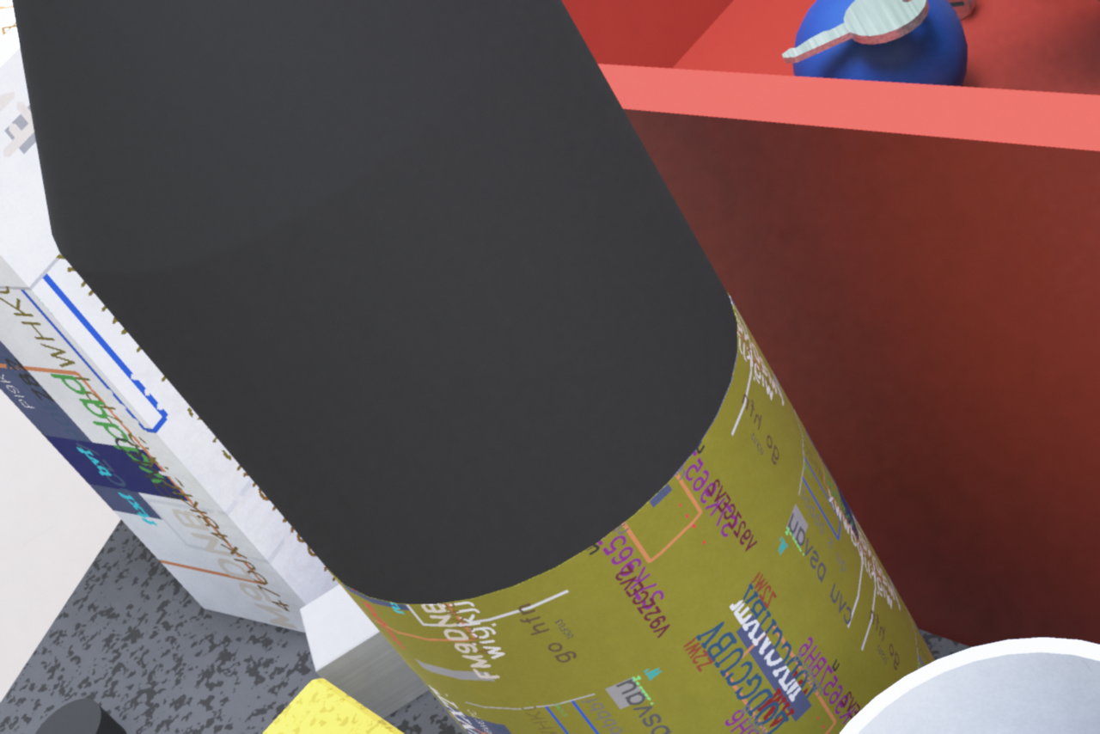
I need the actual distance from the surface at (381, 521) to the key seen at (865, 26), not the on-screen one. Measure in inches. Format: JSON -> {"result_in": 12.6}
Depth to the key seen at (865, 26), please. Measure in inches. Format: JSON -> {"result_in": 21.6}
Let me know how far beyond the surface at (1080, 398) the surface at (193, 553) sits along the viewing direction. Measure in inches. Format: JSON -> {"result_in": 9.3}
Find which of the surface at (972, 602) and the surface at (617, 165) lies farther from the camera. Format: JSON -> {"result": "surface at (972, 602)"}
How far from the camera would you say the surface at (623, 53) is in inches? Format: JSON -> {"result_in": 27.1}
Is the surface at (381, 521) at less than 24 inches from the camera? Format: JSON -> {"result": true}
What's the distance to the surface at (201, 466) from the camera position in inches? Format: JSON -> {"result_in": 20.2}
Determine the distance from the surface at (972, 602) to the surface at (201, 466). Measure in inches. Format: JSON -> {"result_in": 8.8}
